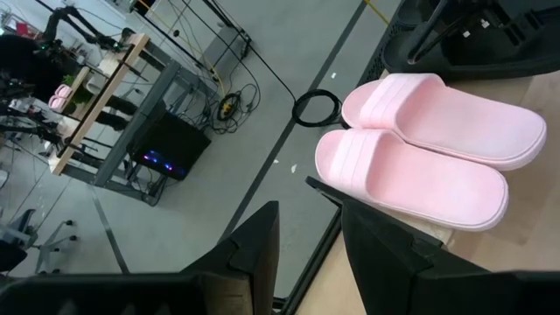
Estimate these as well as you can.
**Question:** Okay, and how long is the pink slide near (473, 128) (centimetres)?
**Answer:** around 24.3 cm

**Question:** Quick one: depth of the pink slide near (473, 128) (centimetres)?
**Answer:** That's 32.7 cm.

